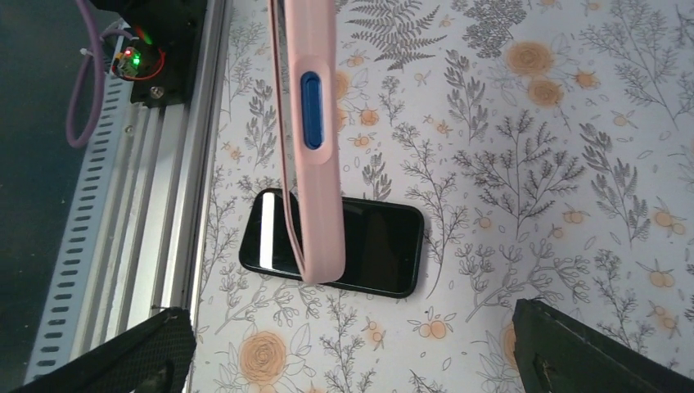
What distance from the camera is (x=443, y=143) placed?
31.9 cm

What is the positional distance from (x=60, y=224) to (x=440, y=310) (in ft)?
1.24

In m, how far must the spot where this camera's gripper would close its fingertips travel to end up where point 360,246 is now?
0.19

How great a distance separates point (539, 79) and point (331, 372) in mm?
316

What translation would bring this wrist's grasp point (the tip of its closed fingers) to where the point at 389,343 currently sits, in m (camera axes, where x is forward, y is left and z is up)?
(0.172, -0.029, -0.076)

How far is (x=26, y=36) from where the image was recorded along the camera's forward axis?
470 mm

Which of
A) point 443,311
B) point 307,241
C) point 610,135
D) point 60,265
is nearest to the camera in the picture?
point 307,241

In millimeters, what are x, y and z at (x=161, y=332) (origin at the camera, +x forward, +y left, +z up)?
(82, 44, -31)

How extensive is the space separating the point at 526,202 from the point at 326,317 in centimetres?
18.8

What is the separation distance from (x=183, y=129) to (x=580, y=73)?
399 mm

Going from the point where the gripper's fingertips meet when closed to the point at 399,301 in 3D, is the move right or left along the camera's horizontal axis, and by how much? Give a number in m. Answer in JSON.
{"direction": "right", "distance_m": 0.039}

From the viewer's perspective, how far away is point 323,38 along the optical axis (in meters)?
0.09

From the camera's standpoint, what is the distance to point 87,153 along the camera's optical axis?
0.38m

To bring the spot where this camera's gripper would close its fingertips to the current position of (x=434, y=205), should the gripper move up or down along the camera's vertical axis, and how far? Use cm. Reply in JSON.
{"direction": "up", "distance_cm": 2.9}

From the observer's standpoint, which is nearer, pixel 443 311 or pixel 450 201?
pixel 443 311

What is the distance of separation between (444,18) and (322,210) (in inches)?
13.96

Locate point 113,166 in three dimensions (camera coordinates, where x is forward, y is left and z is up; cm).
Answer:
(36.9, 24.9, 3.5)

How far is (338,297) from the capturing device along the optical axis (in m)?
0.29

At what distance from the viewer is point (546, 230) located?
277 millimetres

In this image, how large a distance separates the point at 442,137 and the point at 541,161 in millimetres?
86

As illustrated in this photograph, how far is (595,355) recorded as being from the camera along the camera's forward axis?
0.210 feet

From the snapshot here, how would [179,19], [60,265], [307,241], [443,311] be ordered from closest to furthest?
[307,241], [443,311], [60,265], [179,19]

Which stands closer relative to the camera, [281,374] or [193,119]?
[281,374]

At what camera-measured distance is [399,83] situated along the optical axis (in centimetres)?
35.0

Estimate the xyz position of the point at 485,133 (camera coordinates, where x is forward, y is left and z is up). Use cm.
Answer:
(31.5, -12.3, 5.9)

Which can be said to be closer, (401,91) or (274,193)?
(274,193)

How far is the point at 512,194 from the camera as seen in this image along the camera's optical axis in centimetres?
29.2
